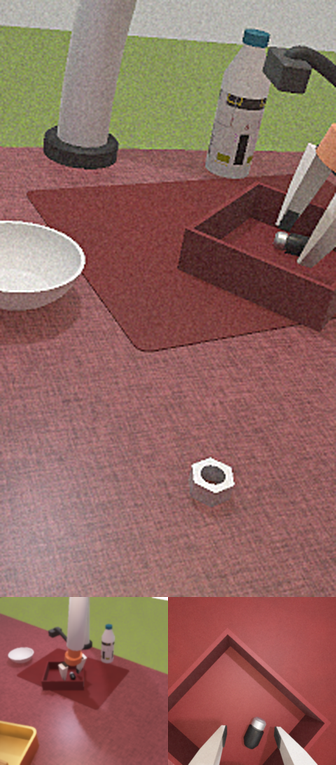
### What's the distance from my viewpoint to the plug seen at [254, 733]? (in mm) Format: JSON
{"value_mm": 153}

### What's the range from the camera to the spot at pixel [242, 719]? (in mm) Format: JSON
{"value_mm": 173}

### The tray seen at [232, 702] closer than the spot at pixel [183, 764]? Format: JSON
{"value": false}

